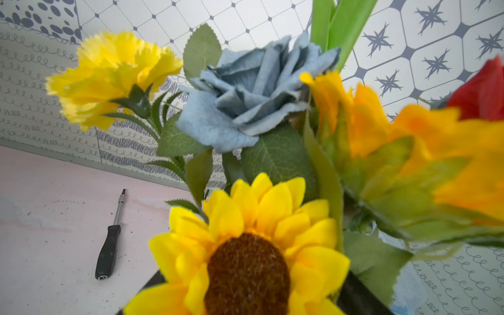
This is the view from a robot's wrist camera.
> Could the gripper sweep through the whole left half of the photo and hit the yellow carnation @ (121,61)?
yes
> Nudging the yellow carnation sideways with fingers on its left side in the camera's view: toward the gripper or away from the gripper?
toward the gripper
